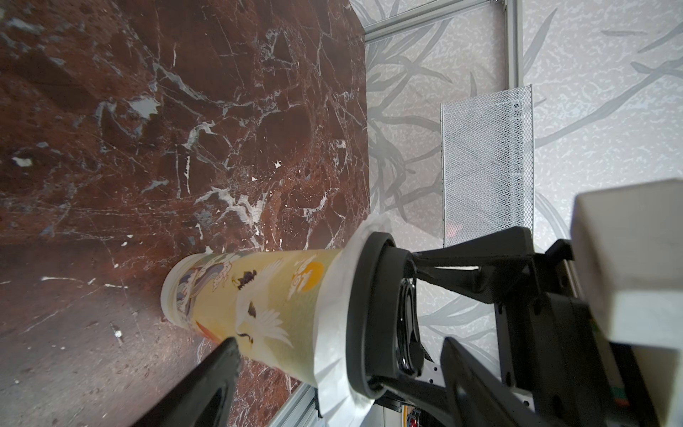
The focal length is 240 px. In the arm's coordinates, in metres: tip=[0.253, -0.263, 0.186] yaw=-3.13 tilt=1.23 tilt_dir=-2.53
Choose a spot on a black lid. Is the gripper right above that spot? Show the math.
Black lid: pixel (369, 296)
Going straight down, the gripper lands at: (109, 302)
Offset right in the image ≈ 0.022 m
Offset up in the image ≈ 0.015 m
Image right, in the arm's axes = (cos(yaw), sin(yaw)) = (cos(-3.13), sin(-3.13)) = (-1.000, -0.012)
Image up, in the arm's axes = (-sin(yaw), cos(yaw)) = (0.012, -1.000)
Move = offset right · image right + offset up · image up = 0.022 · (-1.000, -0.012) + 0.015 · (0.012, -1.000) = (-0.022, -0.015) m
New position = tip + move = (0.253, -0.263) + (-0.022, -0.015) = (0.231, -0.278) m
Distance to move = √((-0.022)² + (-0.015)²) = 0.027 m
Lined up (within 0.02 m)? 0.027 ≥ 0.02, so no
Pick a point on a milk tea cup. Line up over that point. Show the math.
Milk tea cup: pixel (258, 296)
Going straight down, the gripper lands at: (109, 302)
Offset right in the image ≈ 0.024 m
Offset up in the image ≈ 0.008 m
Image right, in the arm's axes = (cos(yaw), sin(yaw)) = (cos(-3.13), sin(-3.13)) = (-1.000, -0.012)
Image up, in the arm's axes = (-sin(yaw), cos(yaw)) = (0.012, -1.000)
Move = offset right · image right + offset up · image up = 0.024 · (-1.000, -0.012) + 0.008 · (0.012, -1.000) = (-0.024, -0.008) m
New position = tip + move = (0.253, -0.263) + (-0.024, -0.008) = (0.229, -0.271) m
Distance to move = √((-0.024)² + (-0.008)²) = 0.025 m
Lined up to begin with (within 0.02 m)? 0.025 ≥ 0.02, so no
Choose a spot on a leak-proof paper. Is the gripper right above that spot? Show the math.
Leak-proof paper: pixel (333, 333)
Going straight down, the gripper lands at: (109, 302)
Offset right in the image ≈ 0.011 m
Offset up in the image ≈ 0.000 m
Image right, in the arm's axes = (cos(yaw), sin(yaw)) = (cos(-3.13), sin(-3.13)) = (-1.000, -0.012)
Image up, in the arm's axes = (-sin(yaw), cos(yaw)) = (0.012, -1.000)
Move = offset right · image right + offset up · image up = 0.011 · (-1.000, -0.012) + 0.000 · (0.012, -1.000) = (-0.011, 0.000) m
New position = tip + move = (0.253, -0.263) + (-0.011, 0.000) = (0.242, -0.263) m
Distance to move = √((-0.011)² + 0.000²) = 0.011 m
Lined up (within 0.02 m)? 0.011 < 0.02, so yes
